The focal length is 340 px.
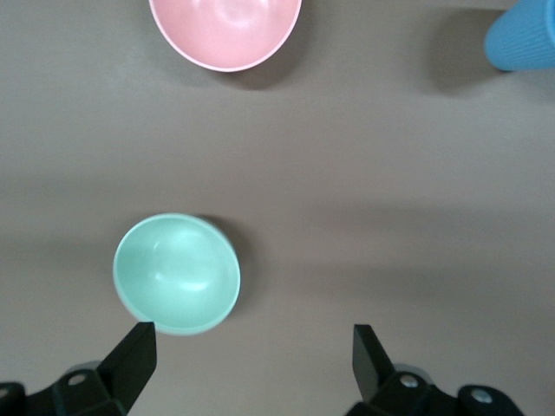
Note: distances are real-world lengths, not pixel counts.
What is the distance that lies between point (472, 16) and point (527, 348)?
0.394 metres

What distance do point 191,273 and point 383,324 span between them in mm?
244

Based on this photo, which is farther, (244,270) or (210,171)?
(244,270)

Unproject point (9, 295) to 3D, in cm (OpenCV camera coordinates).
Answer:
(-34.4, 11.1, 42.4)

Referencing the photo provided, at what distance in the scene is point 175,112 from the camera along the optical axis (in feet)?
1.198

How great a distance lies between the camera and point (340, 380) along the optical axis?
1.424 ft

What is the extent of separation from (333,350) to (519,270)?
241mm

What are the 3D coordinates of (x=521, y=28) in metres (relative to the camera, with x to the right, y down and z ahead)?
(0.199, -0.149, 0.274)

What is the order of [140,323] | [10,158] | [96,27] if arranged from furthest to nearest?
1. [10,158]
2. [96,27]
3. [140,323]

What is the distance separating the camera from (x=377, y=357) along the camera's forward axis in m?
0.118

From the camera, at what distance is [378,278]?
1.312 ft

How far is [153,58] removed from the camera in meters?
0.353

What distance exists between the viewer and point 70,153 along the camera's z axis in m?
0.380

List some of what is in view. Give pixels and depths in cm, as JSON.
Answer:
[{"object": "green bowl", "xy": [177, 273], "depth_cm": 40.5}]

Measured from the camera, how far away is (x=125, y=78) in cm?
35.9

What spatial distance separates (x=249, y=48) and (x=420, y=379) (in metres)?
0.317

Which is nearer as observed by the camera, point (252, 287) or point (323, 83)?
point (323, 83)

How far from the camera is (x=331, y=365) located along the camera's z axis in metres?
0.430
